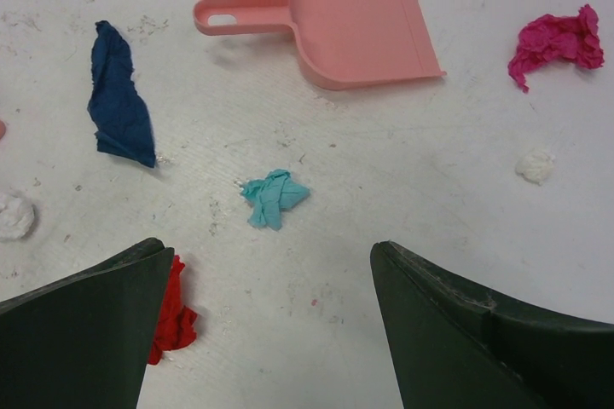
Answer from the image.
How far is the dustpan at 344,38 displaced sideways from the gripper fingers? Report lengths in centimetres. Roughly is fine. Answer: I'd say 6 centimetres to the right.
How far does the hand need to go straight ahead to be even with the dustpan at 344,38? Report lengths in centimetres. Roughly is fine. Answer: Approx. 24 centimetres.
